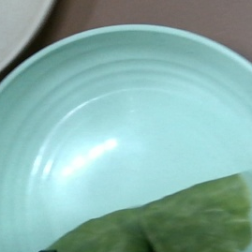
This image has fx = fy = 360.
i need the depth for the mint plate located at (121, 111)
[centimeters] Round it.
20 cm.
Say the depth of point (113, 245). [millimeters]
187 mm.
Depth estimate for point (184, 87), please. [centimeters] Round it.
19 cm.
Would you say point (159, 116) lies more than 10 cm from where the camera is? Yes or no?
Yes.
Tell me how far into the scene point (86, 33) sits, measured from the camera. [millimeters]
187 mm.
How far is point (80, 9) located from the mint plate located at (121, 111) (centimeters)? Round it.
7 cm.
